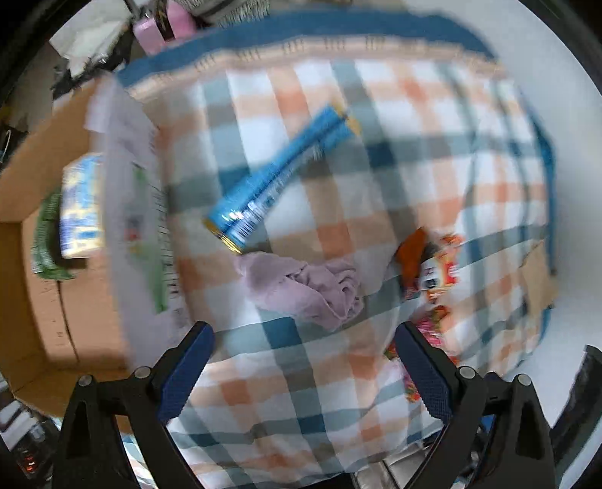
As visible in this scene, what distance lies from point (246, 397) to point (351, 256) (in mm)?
177

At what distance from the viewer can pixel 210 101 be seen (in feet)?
0.614

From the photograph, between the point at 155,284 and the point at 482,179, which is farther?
the point at 482,179

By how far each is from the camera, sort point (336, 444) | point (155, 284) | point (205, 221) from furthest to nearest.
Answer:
point (336, 444) > point (205, 221) > point (155, 284)

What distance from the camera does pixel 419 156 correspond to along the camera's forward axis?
0.204 m

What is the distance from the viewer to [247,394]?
19.8 centimetres

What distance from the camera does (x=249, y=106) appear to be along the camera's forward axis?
0.632 feet

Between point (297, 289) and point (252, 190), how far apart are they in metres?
0.088

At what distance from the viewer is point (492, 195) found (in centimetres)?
22.5

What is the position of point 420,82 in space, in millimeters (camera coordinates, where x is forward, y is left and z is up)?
(198, -137, 191)

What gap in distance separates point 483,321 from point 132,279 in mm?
392

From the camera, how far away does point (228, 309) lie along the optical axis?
0.193 metres

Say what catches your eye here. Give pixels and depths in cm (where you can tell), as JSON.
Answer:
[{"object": "long blue packet", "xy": [280, 180], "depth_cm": 19.2}, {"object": "cardboard box", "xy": [46, 264]}, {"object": "white printed sheet", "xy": [137, 210], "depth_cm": 13.2}, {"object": "plaid blanket", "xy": [377, 111], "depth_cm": 20.2}, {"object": "orange cartoon snack bag", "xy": [434, 264], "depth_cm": 17.2}, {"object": "light blue pack", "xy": [82, 206]}]

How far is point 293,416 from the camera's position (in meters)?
0.206

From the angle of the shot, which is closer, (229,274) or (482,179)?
(229,274)

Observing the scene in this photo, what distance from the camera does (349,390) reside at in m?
0.214

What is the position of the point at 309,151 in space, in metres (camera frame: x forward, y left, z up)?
(0.190, -0.007, 0.080)
